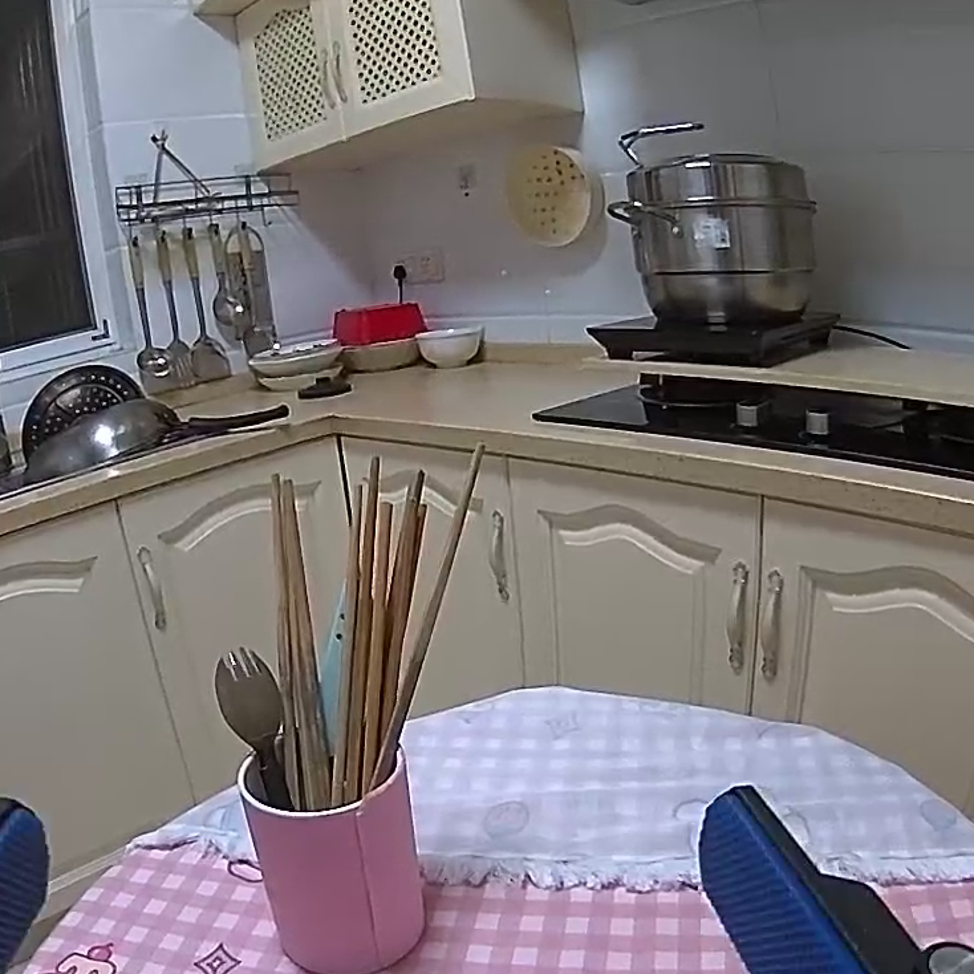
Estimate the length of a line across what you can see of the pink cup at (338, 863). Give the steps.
Physical size ≈ 7.5 cm
Edges: (261, 874), (415, 853)
Apparent size = √((415 - 261)² + (874 - 853)²) = 155 px
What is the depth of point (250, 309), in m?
1.899
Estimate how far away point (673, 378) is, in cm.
111.1
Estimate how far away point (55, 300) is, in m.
1.710
